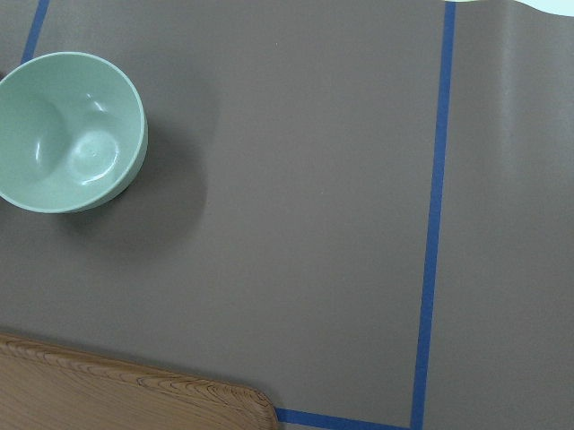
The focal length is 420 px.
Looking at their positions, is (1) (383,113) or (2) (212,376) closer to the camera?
(2) (212,376)

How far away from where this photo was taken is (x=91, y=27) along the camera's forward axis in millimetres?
411

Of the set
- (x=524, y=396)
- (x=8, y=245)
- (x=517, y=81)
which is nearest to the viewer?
(x=524, y=396)

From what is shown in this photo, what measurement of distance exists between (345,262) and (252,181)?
110mm

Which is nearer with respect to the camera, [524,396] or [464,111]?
[524,396]

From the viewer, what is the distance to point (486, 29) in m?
0.404

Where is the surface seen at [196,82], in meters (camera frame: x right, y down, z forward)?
(-0.086, -0.128, 0.397)

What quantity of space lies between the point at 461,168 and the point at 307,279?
171 mm

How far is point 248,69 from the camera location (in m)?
0.399

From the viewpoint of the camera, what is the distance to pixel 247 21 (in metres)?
0.410

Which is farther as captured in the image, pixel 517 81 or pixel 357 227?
pixel 517 81

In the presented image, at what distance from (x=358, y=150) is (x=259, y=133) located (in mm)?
92

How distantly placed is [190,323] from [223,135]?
6.70 inches

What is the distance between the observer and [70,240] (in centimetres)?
36.7

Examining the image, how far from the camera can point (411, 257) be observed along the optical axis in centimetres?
36.0

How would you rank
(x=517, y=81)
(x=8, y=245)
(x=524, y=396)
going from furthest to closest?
(x=517, y=81)
(x=8, y=245)
(x=524, y=396)

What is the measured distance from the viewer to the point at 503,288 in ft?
1.162

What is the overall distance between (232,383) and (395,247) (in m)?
0.178

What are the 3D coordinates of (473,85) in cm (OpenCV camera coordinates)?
(17.6, -12.4, 39.2)

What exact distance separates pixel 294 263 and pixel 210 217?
0.085 m

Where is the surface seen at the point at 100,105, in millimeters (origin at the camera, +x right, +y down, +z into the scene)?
(-167, -100, 372)

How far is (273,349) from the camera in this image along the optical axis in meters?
0.346

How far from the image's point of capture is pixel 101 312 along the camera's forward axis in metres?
0.354
